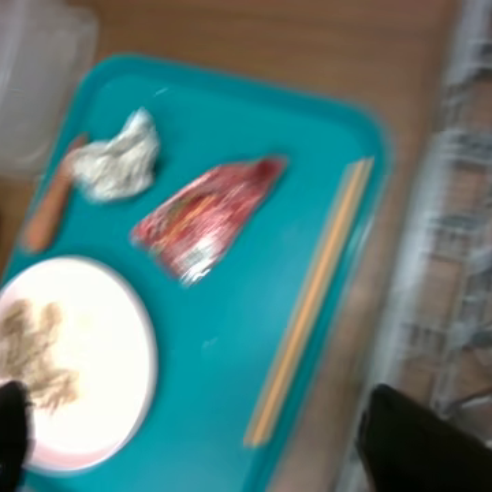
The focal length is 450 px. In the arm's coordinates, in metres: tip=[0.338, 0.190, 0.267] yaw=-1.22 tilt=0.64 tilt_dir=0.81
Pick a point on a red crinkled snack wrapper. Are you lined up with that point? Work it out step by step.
Red crinkled snack wrapper: pixel (189, 231)
Where the gripper would land, going straight down: (305, 335)
Error right in the image ~ -0.093 m
Error up in the image ~ 0.085 m
Image right, in the arm's axes = (cos(yaw), sin(yaw)) = (cos(-1.22), sin(-1.22)) = (0.344, -0.939)
Image up, in the arm's axes = (-sin(yaw), cos(yaw)) = (0.939, 0.344)
Move = error right * image right + error up * image up = -0.093 * (0.344, -0.939) + 0.085 * (0.939, 0.344) = (0.048, 0.117) m
New position = tip + move = (0.338, 0.190) + (0.048, 0.117) = (0.386, 0.307) m
Distance to move = sqrt(0.048**2 + 0.117**2) = 0.126 m
Lined up (within 0.02 m)? 0.126 >= 0.02, so no
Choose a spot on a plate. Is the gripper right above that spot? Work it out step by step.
Plate: pixel (82, 432)
Where the gripper would land, going straight down: (305, 335)
Error right in the image ~ -0.197 m
Error up in the image ~ -0.091 m
Image right, in the arm's axes = (cos(yaw), sin(yaw)) = (cos(-1.22), sin(-1.22)) = (0.344, -0.939)
Image up, in the arm's axes = (-sin(yaw), cos(yaw)) = (0.939, 0.344)
Move = error right * image right + error up * image up = -0.197 * (0.344, -0.939) + (-0.091) * (0.939, 0.344) = (-0.153, 0.154) m
New position = tip + move = (0.338, 0.190) + (-0.153, 0.154) = (0.185, 0.344) m
Distance to move = sqrt((-0.153)**2 + 0.154**2) = 0.217 m
Lined up (within 0.02 m)? 0.217 >= 0.02, so no
